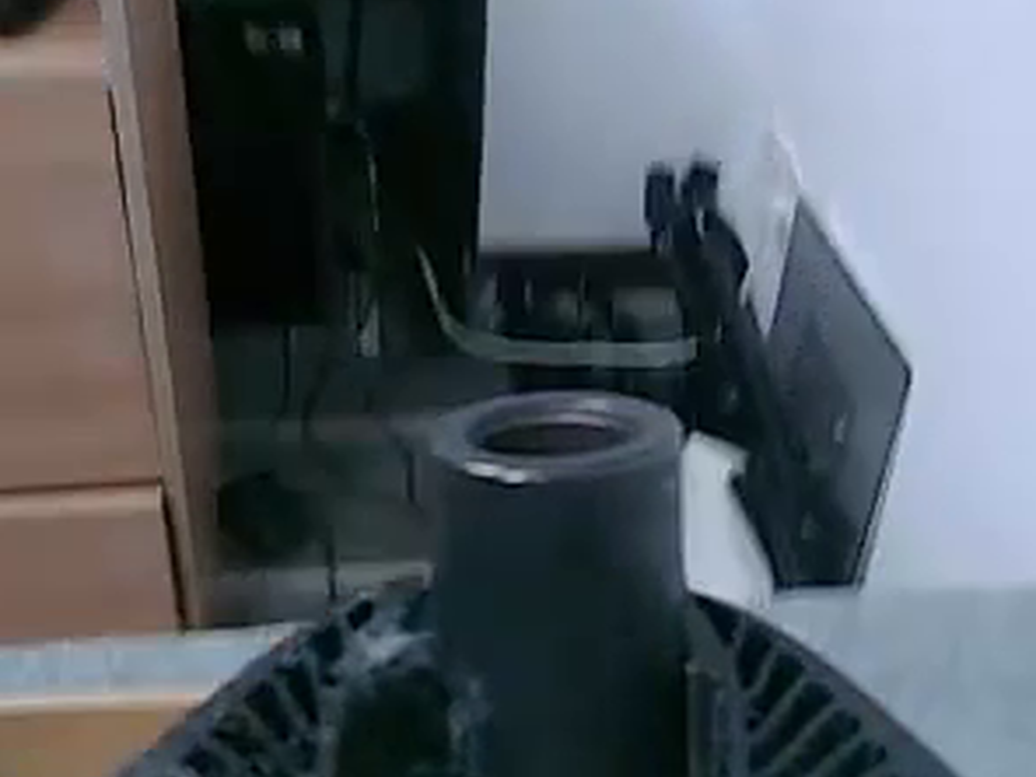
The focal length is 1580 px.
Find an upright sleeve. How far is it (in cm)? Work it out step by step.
Pixel: (558, 572)
Opposite edges: (442, 656), (684, 656)
Span in pixels = 684 - 442 = 242 px
Physical span: about 1.8 cm
Depth = focal length * physical span / span in pixels = 1580 * 1.8 / 242 = 11.8 cm
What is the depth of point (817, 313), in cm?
129.1
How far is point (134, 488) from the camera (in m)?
1.263
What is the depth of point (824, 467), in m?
1.292
